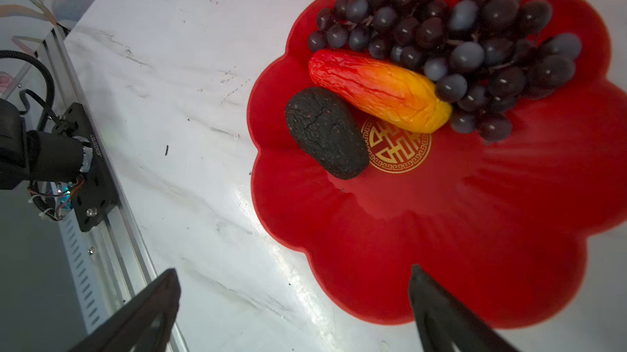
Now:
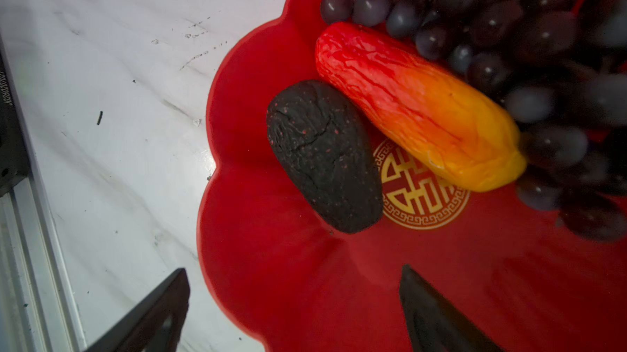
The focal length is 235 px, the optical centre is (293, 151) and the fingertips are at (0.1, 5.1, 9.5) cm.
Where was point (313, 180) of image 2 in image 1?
[320, 145]
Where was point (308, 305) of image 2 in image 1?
[332, 234]
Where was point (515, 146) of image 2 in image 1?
[435, 95]
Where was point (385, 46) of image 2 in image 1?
[349, 56]
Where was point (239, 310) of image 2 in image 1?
[286, 237]
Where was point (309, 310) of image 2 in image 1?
[334, 237]
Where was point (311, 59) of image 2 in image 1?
[307, 74]
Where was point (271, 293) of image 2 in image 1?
[306, 228]
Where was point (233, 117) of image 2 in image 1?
[264, 121]
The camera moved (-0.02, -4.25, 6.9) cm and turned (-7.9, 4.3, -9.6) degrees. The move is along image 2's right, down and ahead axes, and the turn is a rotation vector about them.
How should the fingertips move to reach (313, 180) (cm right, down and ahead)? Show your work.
Match in image 1: (320, 145)
Lens distortion: small
With the camera's turn undone = (320, 145) rotated by (7.9, -4.3, 9.6) degrees = (306, 116)
Disparity in y = 116 - 180 = -64 px
Pixels from centre = 116 - 151 = -35 px
Depth = (focal length * move down - pixels from centre * move ahead) / disparity = (235 * (-4.25) - (-35) * 6.9) / (-64) = (-998.75 - (-241.5)) / (-64) = -757.25 / (-64) = 11.8 cm
Right of the camera = (x - centre x) * depth / focal length = (313 - 293) * 11.8 / 235 = 1.0 cm
Down from the camera = (y - centre y) * depth / focal length = (180 - 151) * 11.8 / 235 = 1.5 cm
Offset = (right, down, depth) - fingertips = (1.0, 1.5, 11.8) - (0.1, 5.1, 9.5) = (0.9, -3.6, 2.3) cm
Between the fingers? no
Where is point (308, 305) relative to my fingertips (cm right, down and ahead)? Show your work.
Match in image 1: (332, 234)
Lens distortion: small
With the camera's turn undone = (332, 234) rotated by (7.9, -4.3, 9.6) degrees = (302, 202)
Disparity in y = 202 - 305 = -103 px
Pixels from centre = 202 - 151 = 51 px
Depth = (focal length * move down - pixels from centre * move ahead) / disparity = (235 * (-4.25) - 51 * 6.9) / (-103) = (-998.75 - 351.9) / (-103) = -1350.65 / (-103) = 13.1 cm
Right of the camera ≈ 0.9 cm
Down from the camera ≈ 8.0 cm
Offset = (right, down, depth) - fingertips = (0.9, 8.0, 13.1) - (0.1, 5.1, 9.5) = (0.8, 2.9, 3.6) cm
Between the fingers? no
